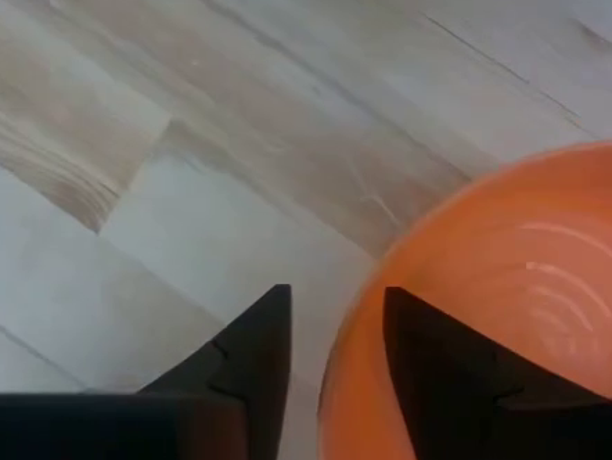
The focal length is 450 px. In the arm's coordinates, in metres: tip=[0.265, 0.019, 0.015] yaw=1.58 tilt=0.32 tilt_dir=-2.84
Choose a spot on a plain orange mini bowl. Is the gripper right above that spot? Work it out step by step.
Plain orange mini bowl: pixel (575, 255)
Going straight down, the gripper lands at: (337, 282)
Gap right in the picture ≈ 0.066 m
Gap up in the picture ≈ 0.009 m
Picture right, in the arm's axes = (cos(yaw), sin(yaw)) = (cos(1.58), sin(1.58)) = (-0.009, 1.000)
Picture up, in the arm's axes = (-sin(yaw), cos(yaw)) = (-1.000, -0.009)
Move = gap right × picture right + gap up × picture up = 0.066 × (-0.009, 1.000) + 0.009 × (-1.000, -0.009) = (-0.010, 0.066) m
Target = tip + move = (0.265, 0.019) + (-0.010, 0.066) = (0.255, 0.085) m
Length of the move = √((-0.010)² + 0.066²) = 0.067 m
Lined up (within 0.02 m)? 0.067 ≥ 0.02, so no
